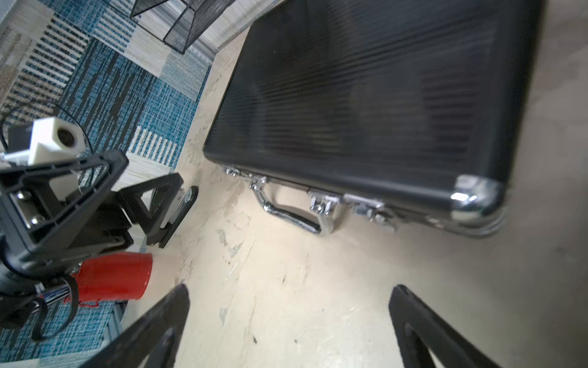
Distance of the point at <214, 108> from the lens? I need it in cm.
49.7 cm
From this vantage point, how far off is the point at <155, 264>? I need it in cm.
44.5 cm
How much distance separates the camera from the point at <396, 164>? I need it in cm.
11.1 cm
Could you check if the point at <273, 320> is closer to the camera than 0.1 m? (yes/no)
no
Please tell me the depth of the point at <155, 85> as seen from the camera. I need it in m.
0.582 m
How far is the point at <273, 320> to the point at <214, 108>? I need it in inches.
17.5 in
